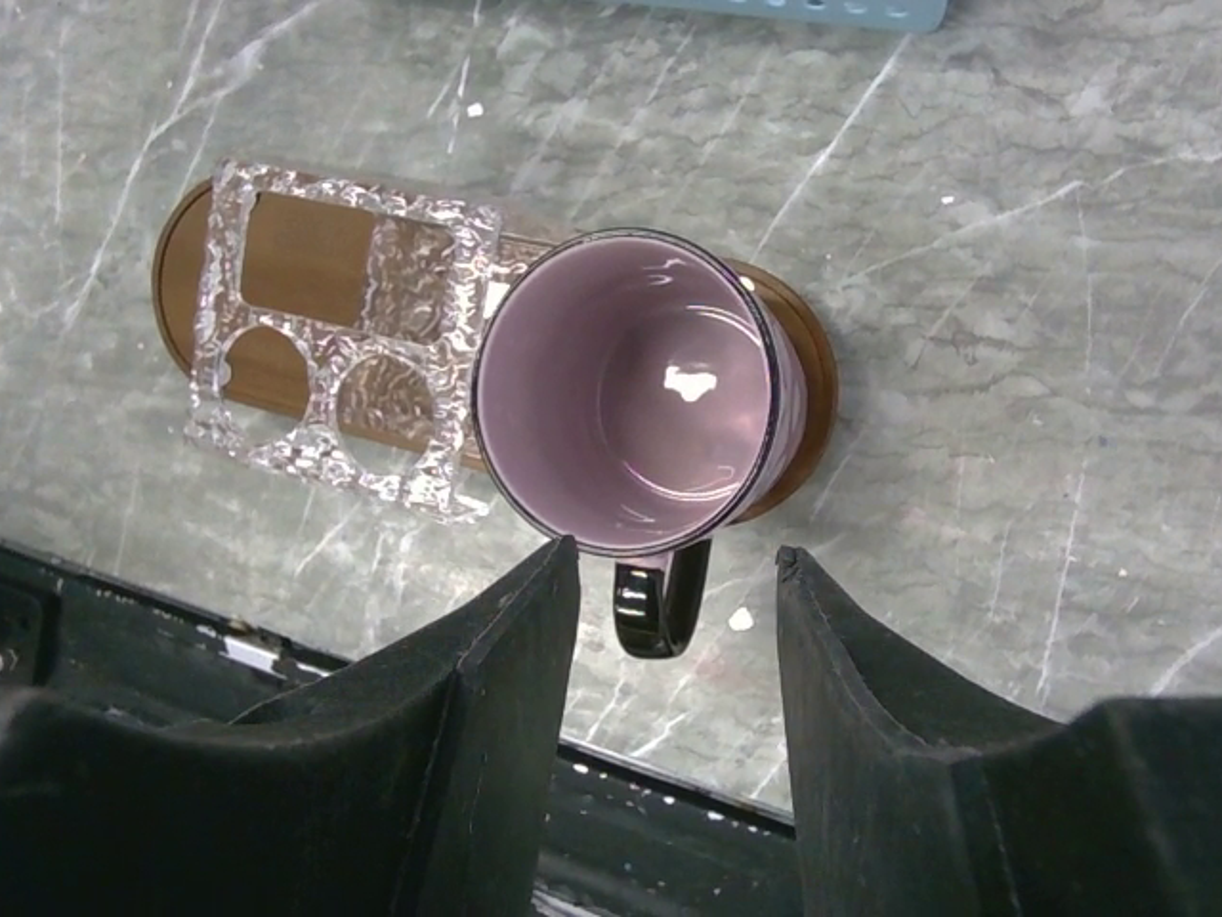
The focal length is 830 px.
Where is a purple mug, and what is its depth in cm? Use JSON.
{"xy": [640, 386], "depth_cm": 30.9}
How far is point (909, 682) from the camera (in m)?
0.084
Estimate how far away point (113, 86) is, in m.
0.402
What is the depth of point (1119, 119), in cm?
29.6
